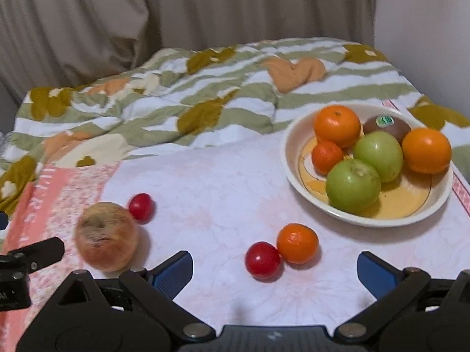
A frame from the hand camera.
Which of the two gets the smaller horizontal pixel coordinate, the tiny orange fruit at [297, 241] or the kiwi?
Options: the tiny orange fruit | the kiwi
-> the tiny orange fruit
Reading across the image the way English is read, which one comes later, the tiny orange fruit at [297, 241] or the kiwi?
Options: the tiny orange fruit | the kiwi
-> the kiwi
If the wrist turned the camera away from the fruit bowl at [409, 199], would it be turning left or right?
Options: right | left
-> left
